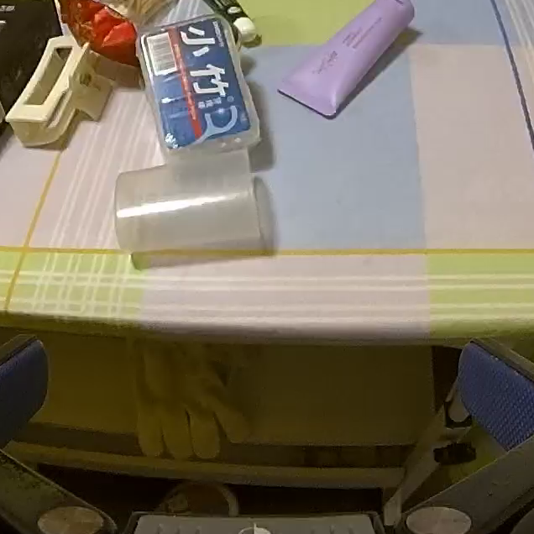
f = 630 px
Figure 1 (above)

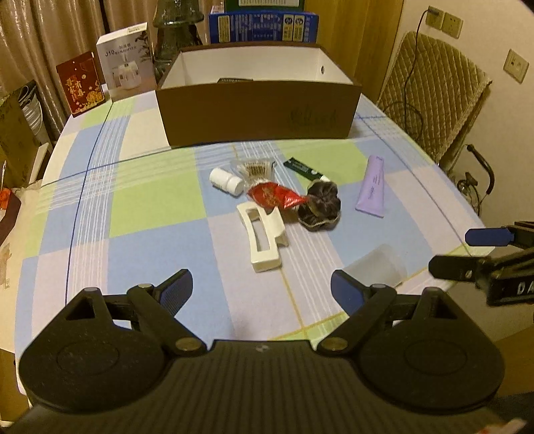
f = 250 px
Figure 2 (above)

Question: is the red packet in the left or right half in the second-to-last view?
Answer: Left.

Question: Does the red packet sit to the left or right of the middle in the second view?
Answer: Left.

